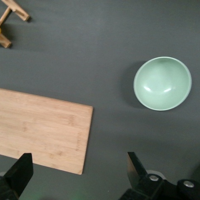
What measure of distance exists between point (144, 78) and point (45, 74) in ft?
0.964

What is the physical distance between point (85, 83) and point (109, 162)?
0.877 feet

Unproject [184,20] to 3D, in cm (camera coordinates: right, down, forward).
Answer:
(21.7, -20.3, 42.7)

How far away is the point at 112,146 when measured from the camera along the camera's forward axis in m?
0.515

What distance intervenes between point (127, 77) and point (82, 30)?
0.184 meters

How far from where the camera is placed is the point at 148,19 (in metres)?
0.434

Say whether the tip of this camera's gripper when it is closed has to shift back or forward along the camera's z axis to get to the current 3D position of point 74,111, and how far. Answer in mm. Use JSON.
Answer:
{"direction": "forward", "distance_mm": 328}

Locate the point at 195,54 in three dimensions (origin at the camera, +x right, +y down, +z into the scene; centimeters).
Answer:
(25.1, -11.9, 44.0)

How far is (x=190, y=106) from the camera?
1.532 ft

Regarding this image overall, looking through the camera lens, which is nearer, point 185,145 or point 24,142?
point 185,145

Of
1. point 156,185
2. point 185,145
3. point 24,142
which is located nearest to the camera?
point 156,185

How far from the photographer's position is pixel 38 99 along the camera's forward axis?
497 mm

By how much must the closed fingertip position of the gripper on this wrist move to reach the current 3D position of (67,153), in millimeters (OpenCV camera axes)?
(-86, 112, 360)

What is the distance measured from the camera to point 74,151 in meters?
0.518

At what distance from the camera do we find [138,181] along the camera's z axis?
0.114m

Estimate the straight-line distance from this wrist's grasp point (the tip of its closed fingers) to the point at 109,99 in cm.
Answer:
33.4

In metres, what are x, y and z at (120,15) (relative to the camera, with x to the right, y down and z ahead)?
(0.055, -0.228, 0.439)

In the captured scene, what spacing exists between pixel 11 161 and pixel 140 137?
46.9cm

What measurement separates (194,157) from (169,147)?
79 millimetres

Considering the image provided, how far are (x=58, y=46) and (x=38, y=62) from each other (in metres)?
0.084

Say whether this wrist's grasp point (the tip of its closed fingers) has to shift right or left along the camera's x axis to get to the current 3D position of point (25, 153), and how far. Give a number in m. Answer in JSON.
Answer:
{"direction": "left", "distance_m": 0.048}

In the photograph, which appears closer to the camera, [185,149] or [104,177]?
[185,149]

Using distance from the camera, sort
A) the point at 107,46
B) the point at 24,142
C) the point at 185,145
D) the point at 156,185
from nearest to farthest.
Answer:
1. the point at 156,185
2. the point at 107,46
3. the point at 185,145
4. the point at 24,142

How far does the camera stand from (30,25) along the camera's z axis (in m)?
0.466

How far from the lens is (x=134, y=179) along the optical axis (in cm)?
12.4

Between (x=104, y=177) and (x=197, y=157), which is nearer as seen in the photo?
(x=197, y=157)

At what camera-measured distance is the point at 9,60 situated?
0.494 m
